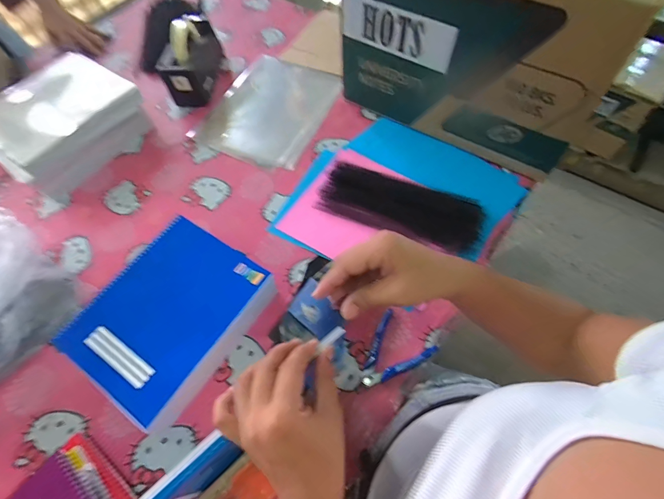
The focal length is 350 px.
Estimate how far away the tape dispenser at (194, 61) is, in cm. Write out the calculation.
Edges: (189, 14), (189, 107)
Actual span ≈ 20.8 cm
Apparent span = 107 - 14 = 93 px
Depth = focal length × actual span / apparent span = 350 × 20.8 / 93 = 78.3 cm
